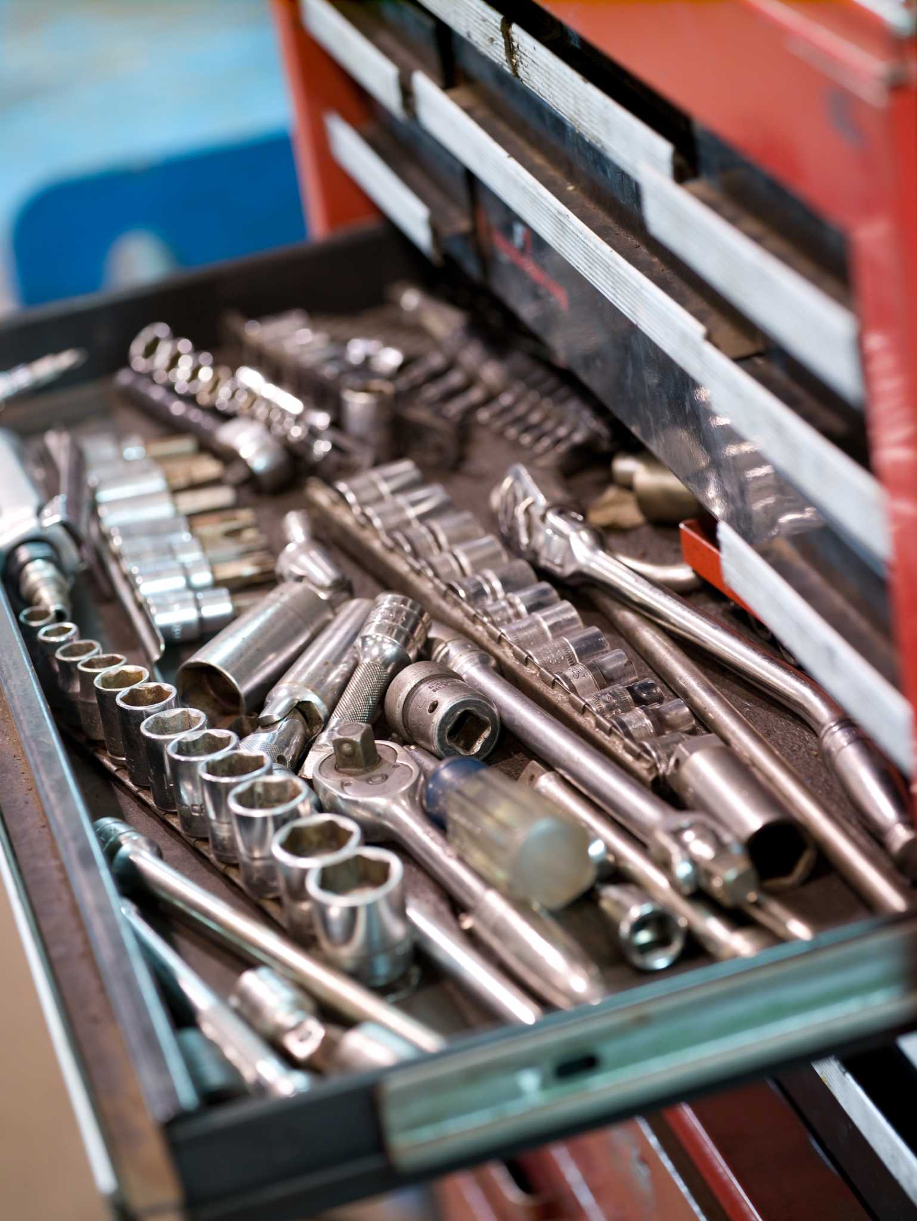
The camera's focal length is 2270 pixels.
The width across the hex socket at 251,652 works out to 2.4 centimeters.
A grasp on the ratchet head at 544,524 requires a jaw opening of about 2.6 centimeters.
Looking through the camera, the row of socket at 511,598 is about 75.0 centimeters away.
